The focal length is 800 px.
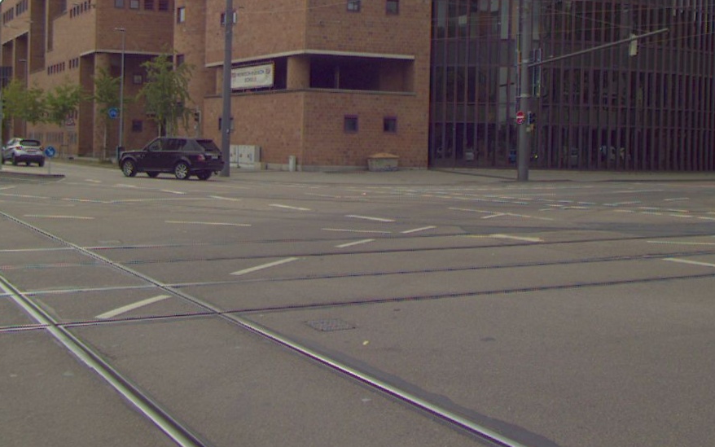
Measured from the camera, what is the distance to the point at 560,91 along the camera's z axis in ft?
158

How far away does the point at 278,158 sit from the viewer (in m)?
46.3

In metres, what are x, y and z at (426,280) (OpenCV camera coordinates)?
(0.75, 0.60, 9.05)

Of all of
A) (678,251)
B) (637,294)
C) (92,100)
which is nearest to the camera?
(637,294)

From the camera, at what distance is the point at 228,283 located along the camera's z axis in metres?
8.44

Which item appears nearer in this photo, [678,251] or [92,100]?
[678,251]

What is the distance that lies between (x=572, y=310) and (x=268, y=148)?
1593 inches

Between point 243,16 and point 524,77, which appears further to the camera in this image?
point 243,16

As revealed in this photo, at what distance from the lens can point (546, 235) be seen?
1375 cm

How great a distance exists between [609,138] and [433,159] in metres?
10.5

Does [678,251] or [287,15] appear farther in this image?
[287,15]

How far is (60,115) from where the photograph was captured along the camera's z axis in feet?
203

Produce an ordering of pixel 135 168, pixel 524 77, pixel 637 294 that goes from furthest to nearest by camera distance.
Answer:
pixel 524 77 > pixel 135 168 > pixel 637 294

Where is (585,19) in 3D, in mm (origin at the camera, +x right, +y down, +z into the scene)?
(13344, -11570, 47310)

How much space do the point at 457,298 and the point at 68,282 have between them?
394cm

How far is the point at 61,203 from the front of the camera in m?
17.1

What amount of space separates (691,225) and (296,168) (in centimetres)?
2749

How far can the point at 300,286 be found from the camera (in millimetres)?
8466

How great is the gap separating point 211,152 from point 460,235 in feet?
69.3

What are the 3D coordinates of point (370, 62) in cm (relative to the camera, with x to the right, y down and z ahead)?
(78, -961, 4926)

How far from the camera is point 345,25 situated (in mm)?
44910

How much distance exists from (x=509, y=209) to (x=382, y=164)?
26.9 meters

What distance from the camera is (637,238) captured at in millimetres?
13442
